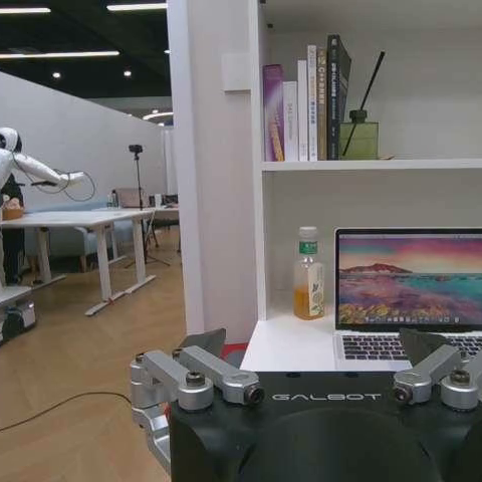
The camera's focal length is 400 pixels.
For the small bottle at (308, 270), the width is 0.06 m.
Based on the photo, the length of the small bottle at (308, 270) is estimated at 0.20 m.
